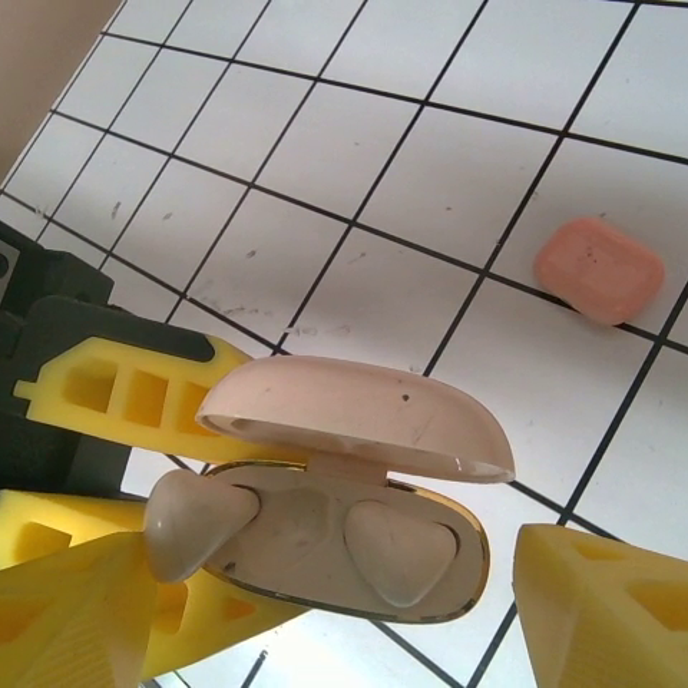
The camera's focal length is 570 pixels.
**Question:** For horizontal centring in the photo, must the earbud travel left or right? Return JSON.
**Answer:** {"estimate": "right"}

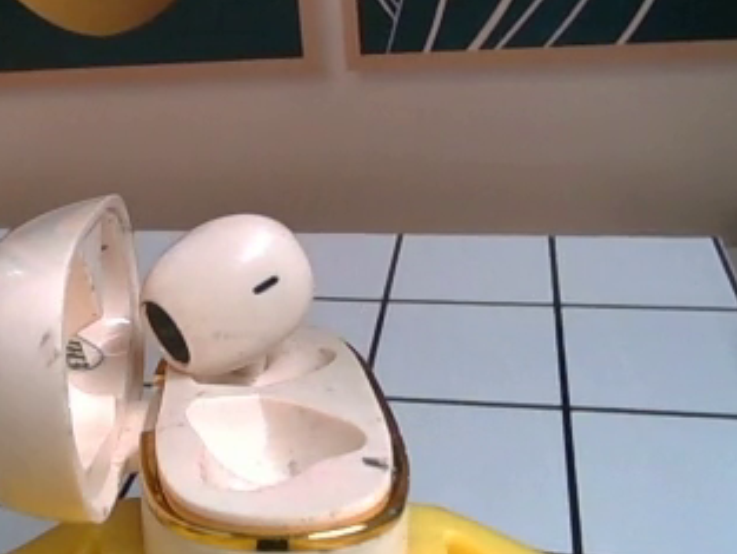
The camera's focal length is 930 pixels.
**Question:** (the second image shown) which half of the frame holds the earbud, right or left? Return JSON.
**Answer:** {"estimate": "left"}

